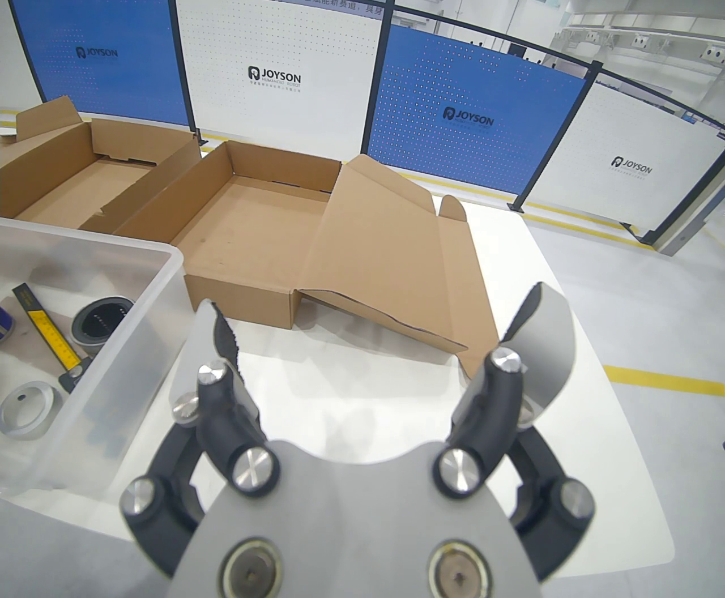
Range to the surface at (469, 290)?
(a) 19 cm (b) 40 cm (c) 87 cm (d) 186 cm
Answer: (b)
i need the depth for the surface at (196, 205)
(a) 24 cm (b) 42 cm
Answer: (b)
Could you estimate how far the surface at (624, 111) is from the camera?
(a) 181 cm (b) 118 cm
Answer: (a)
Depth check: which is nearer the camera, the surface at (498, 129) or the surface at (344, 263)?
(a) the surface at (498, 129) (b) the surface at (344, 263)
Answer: (b)
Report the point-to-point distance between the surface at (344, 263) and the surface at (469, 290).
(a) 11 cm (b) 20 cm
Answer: (b)
